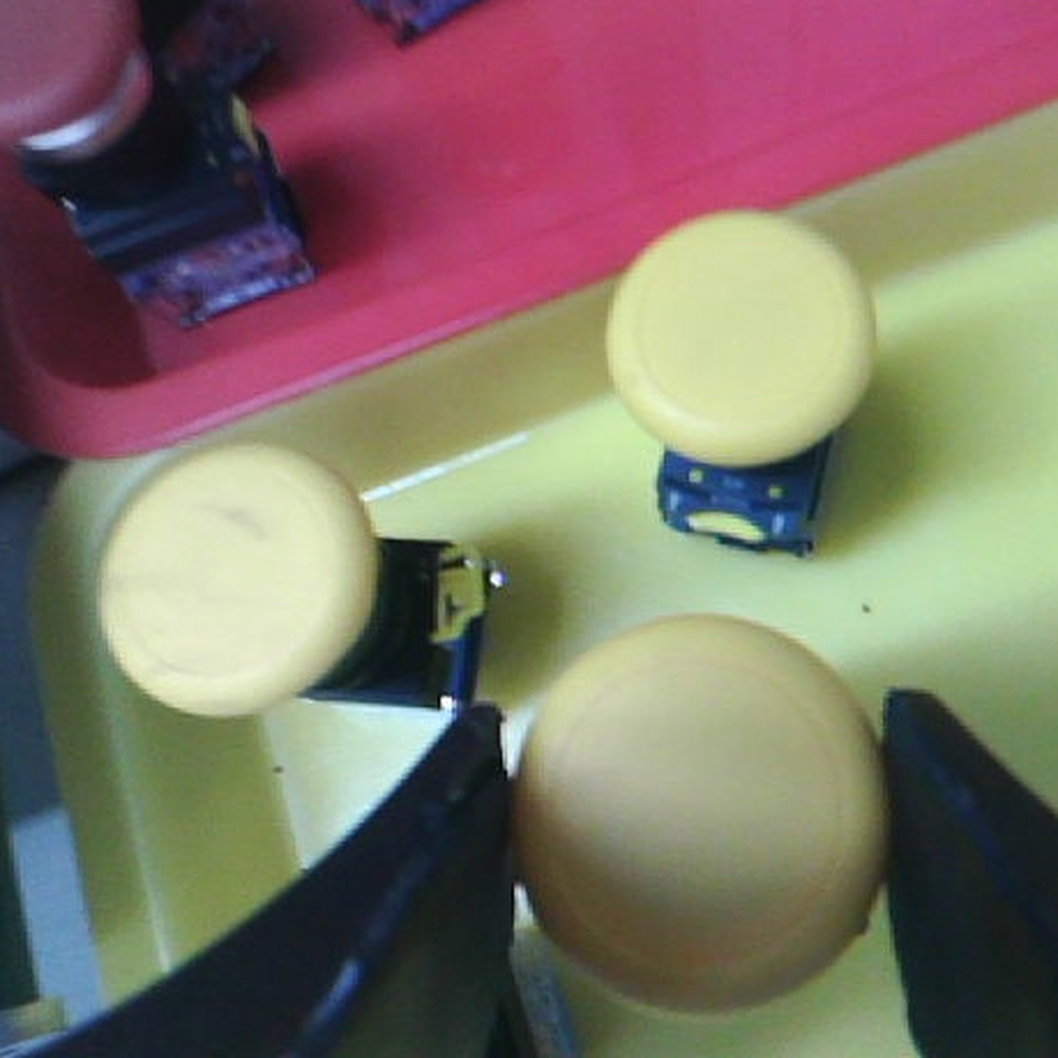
The width of the yellow button at (738, 319) is 38 mm.
Along the camera's viewing axis, the red tray at (482, 169) is 256 mm out.
